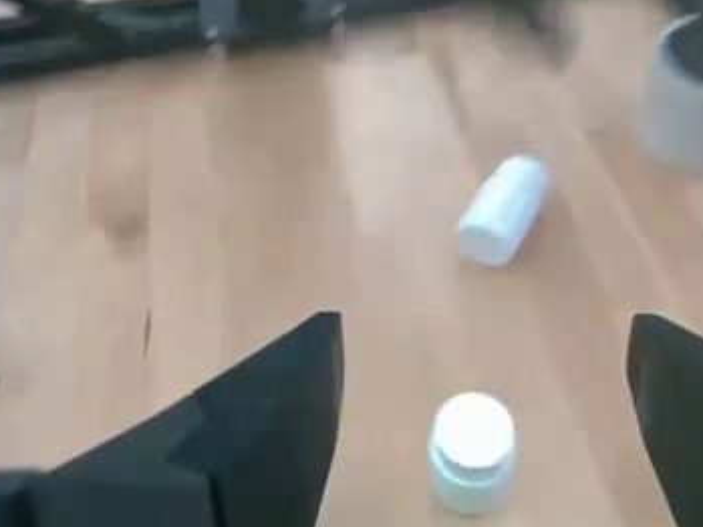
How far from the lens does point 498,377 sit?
1.254 feet

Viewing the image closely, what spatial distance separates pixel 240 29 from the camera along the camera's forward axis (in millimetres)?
565

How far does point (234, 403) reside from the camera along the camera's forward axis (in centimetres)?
7.5

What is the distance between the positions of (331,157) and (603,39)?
0.28 metres

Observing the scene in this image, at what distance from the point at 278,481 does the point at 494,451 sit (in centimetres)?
23.2

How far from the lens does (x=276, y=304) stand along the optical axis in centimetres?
42.7

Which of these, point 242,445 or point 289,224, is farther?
point 289,224

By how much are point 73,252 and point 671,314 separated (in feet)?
1.31

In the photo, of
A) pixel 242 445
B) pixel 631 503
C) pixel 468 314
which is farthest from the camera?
pixel 468 314

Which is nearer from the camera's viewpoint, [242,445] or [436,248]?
[242,445]

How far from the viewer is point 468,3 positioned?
603mm

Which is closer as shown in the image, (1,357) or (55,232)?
(1,357)

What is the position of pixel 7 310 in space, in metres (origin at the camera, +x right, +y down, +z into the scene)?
(-0.218, 0.030, 0.444)

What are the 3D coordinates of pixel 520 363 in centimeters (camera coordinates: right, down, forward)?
(10.2, 6.0, 38.6)

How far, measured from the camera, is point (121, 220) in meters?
0.48

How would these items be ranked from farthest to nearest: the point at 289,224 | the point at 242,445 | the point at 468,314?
the point at 289,224 → the point at 468,314 → the point at 242,445

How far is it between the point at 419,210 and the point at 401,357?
116 millimetres

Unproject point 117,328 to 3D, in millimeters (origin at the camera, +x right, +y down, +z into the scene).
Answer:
(-144, 41, 428)

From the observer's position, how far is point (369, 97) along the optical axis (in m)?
0.54

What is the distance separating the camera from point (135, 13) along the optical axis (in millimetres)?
581

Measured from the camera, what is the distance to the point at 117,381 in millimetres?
407

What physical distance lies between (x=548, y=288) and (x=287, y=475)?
0.36 m

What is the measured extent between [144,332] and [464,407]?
0.22 m
